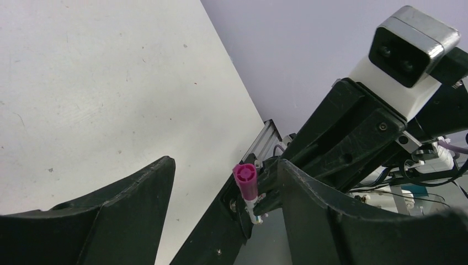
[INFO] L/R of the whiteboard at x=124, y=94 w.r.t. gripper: Left
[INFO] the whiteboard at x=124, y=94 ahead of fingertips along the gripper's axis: 8.9 inches
